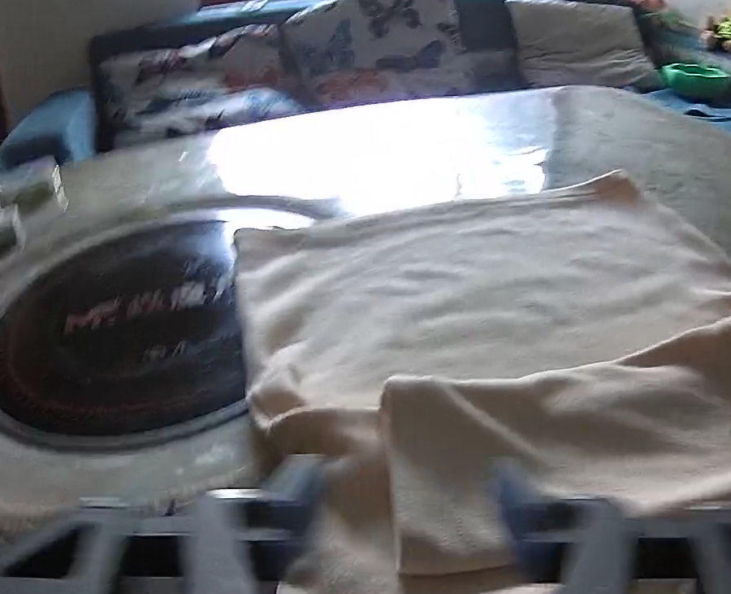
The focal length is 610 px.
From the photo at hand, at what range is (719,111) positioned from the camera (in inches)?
70.98

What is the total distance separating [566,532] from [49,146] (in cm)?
148.0

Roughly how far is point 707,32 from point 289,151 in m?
2.293

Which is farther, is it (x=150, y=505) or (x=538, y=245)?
(x=538, y=245)

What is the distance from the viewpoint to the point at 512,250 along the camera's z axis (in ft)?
1.147

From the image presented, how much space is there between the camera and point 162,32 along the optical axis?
6.045 ft

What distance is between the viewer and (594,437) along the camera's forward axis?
8.11 inches

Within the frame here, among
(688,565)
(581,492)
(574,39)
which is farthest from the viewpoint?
(574,39)

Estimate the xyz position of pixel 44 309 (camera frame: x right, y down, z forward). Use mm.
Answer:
(-206, 6, 348)

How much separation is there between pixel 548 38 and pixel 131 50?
1549mm

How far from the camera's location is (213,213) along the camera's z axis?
44.6 cm

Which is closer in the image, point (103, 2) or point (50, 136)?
point (50, 136)

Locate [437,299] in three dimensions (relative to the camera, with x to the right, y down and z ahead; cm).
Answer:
(3.7, 0.1, 31.2)

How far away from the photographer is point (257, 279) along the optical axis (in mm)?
343

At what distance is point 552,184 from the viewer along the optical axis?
0.455 meters

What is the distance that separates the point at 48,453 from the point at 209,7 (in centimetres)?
217.1

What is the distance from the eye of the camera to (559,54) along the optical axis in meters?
2.154

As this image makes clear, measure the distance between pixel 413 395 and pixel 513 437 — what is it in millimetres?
39

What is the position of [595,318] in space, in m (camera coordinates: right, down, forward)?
(0.115, 0.010, 0.288)

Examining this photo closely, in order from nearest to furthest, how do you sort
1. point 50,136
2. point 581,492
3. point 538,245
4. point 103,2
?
point 581,492 < point 538,245 < point 50,136 < point 103,2

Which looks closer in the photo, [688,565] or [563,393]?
[688,565]

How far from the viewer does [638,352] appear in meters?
0.243

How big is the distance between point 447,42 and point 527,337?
6.557ft
